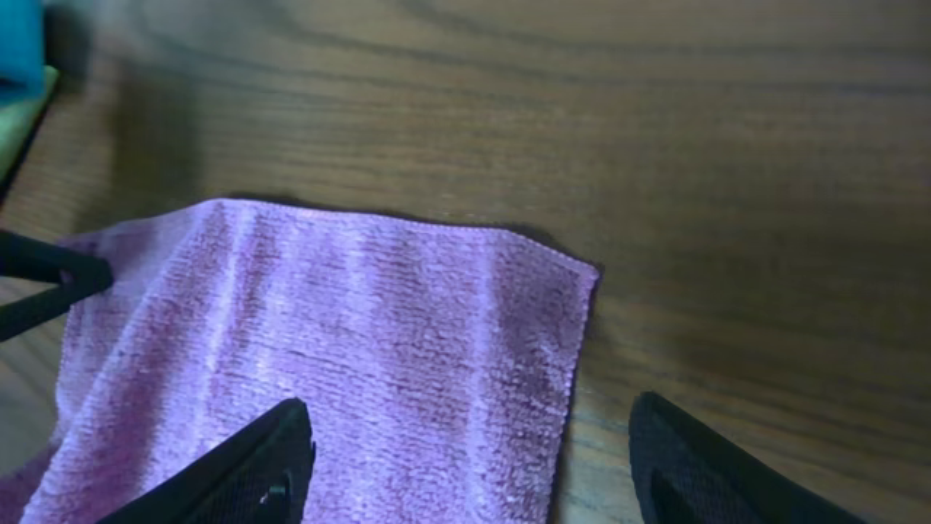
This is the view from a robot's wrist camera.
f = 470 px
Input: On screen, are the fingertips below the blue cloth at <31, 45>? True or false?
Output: True.
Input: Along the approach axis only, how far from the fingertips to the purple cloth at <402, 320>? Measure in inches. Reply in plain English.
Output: Along the tool axis, the purple cloth at <402, 320> sits beyond the tool tip by 2.9 in.
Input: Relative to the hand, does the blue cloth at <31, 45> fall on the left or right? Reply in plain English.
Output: In this image, the blue cloth at <31, 45> sits on the gripper's left.
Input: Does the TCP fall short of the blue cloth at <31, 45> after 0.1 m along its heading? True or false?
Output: True.
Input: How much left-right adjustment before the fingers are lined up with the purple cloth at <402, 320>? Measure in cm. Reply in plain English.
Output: Taken left-right from the claw, the purple cloth at <402, 320> is located 2.2 cm left.
